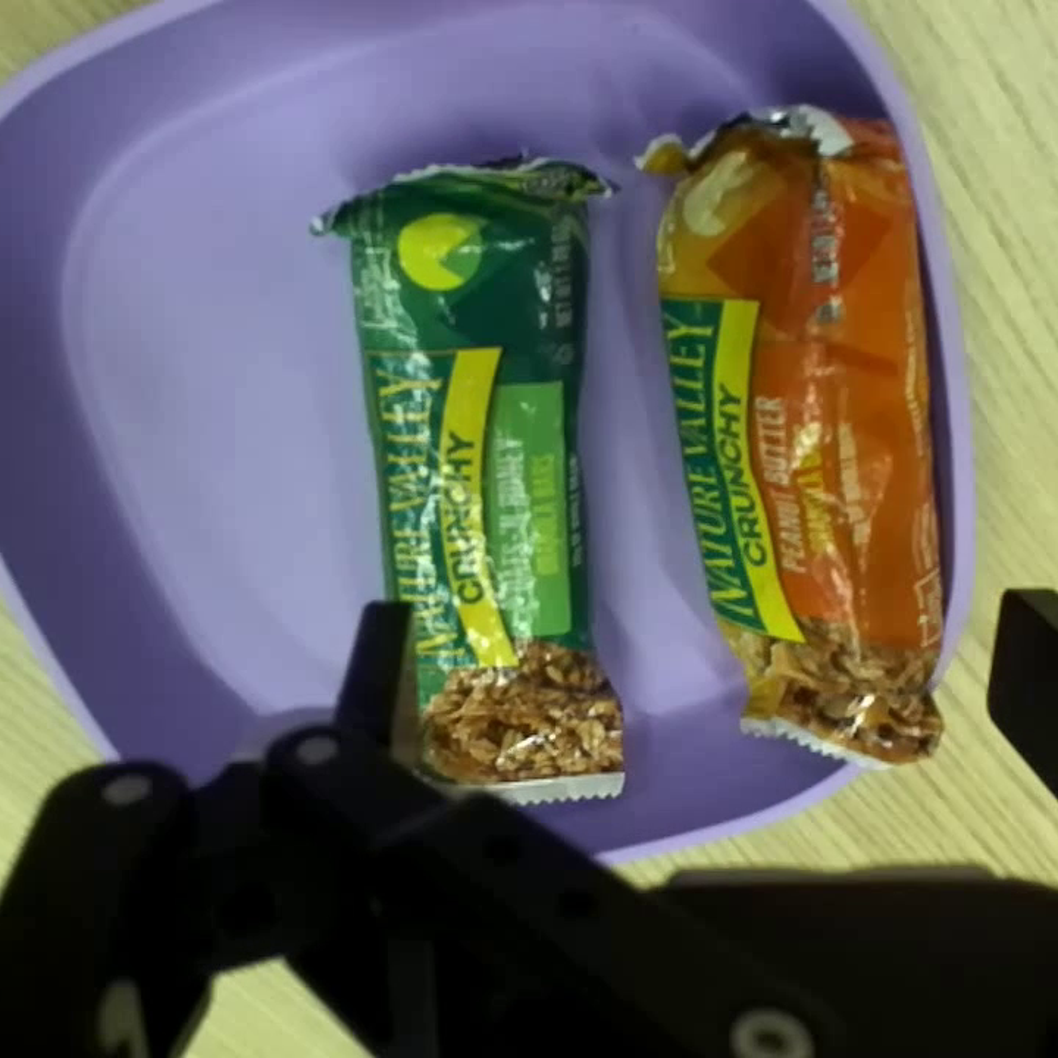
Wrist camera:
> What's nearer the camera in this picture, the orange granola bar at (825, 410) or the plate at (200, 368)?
the orange granola bar
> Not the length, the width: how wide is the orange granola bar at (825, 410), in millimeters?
43 mm
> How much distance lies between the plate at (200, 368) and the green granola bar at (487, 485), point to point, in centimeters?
6.7 cm
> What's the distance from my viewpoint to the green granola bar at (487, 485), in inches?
7.9 in
